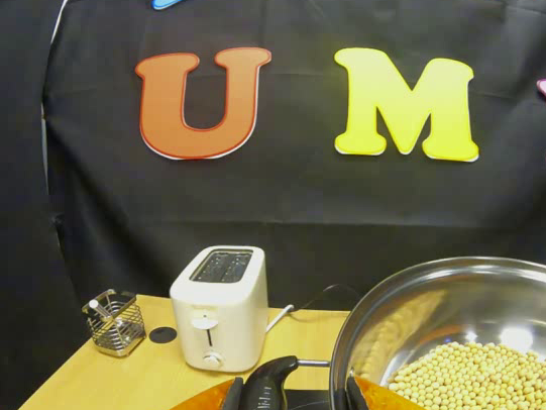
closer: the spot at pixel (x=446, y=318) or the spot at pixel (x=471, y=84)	The spot at pixel (x=446, y=318)
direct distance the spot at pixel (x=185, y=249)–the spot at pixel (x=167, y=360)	32.8 cm
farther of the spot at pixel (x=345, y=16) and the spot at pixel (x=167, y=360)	The spot at pixel (x=345, y=16)
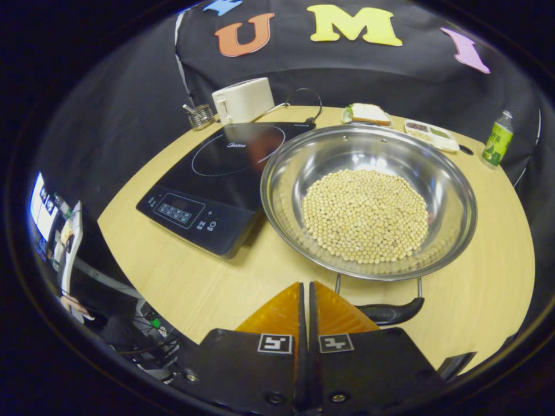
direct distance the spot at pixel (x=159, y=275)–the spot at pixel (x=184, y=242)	8.0 cm
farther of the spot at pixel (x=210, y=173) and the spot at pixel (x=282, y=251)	The spot at pixel (x=210, y=173)
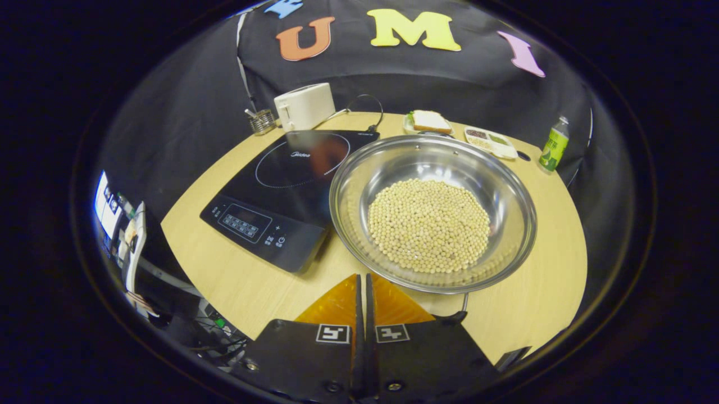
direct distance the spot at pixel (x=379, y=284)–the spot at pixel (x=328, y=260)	12.6 cm
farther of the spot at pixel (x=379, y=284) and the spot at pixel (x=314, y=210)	The spot at pixel (x=314, y=210)
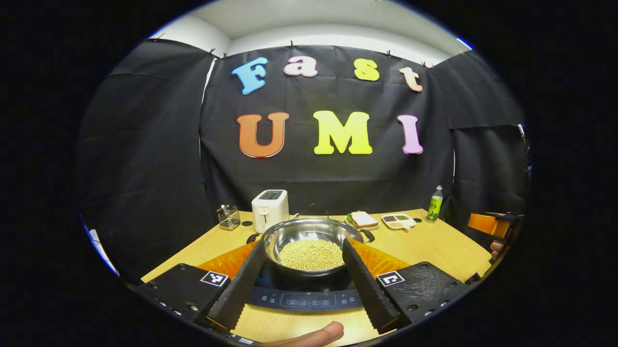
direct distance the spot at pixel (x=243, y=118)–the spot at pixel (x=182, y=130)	39.4 cm
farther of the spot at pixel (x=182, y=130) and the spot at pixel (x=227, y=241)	The spot at pixel (x=182, y=130)
